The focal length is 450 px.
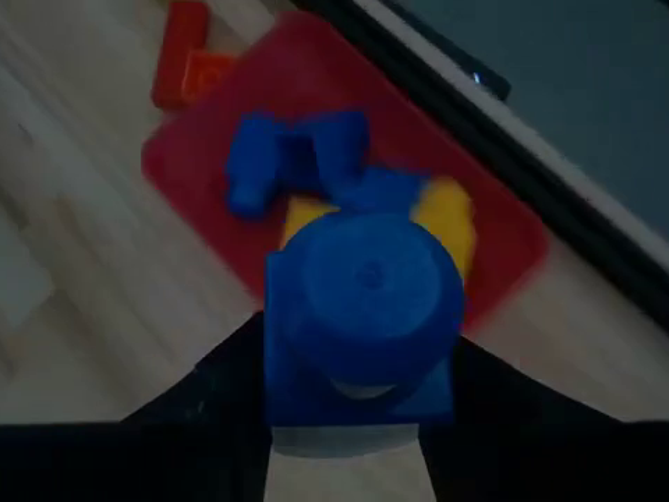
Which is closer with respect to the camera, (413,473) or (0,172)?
(413,473)

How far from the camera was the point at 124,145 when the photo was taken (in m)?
0.305

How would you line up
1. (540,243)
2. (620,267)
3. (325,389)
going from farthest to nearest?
(620,267) → (540,243) → (325,389)

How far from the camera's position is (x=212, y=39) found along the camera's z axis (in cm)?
31.6

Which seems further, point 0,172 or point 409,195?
point 0,172

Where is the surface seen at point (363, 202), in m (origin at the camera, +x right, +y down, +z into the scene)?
(0.015, -0.027, 0.258)

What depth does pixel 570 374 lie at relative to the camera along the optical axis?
0.886ft

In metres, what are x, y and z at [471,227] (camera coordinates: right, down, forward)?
(0.068, -0.011, 0.234)

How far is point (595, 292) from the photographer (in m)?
0.277

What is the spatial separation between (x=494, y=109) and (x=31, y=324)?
328 millimetres

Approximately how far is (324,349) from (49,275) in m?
0.301

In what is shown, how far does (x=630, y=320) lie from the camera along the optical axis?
0.898 feet

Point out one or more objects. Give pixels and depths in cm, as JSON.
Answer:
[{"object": "red bin", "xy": [216, 195], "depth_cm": 26.3}]

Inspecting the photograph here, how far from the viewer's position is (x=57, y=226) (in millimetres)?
296

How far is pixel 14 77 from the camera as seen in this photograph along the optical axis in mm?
317

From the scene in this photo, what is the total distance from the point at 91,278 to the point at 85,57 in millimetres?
163

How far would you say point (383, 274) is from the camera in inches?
2.41

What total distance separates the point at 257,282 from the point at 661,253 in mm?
227
